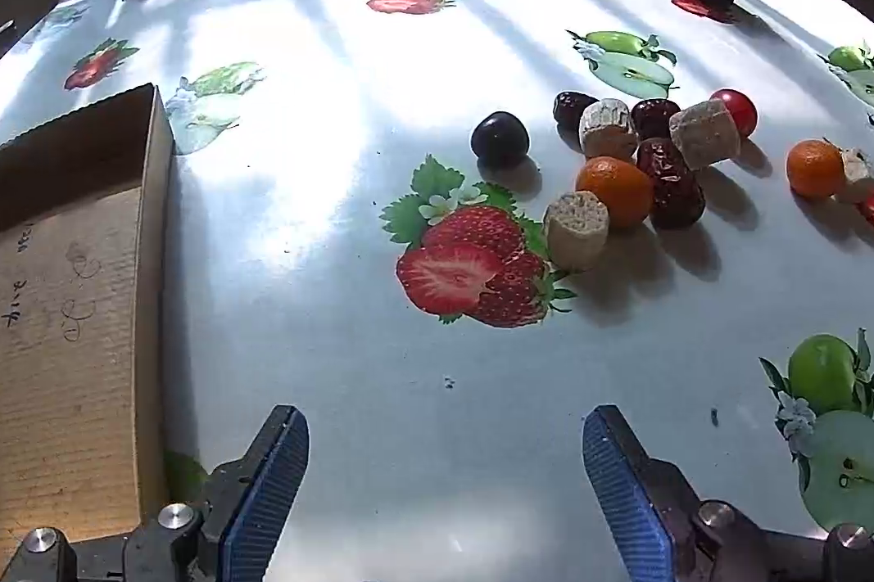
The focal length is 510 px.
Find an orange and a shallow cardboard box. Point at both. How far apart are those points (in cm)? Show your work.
Orange: at (615, 191), depth ≈ 18.9 cm
Shallow cardboard box: at (32, 335), depth ≈ 17.2 cm
Gap across the image ≈ 26.3 cm
Depth gap = 18.9 - 17.2 = 1.7 cm
Distance = √(gap across the image² + depth gap²) = √(26.3² + 1.7²) = 26.4 cm
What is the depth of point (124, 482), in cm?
14.1
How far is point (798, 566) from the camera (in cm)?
5.5
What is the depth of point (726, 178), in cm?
23.2
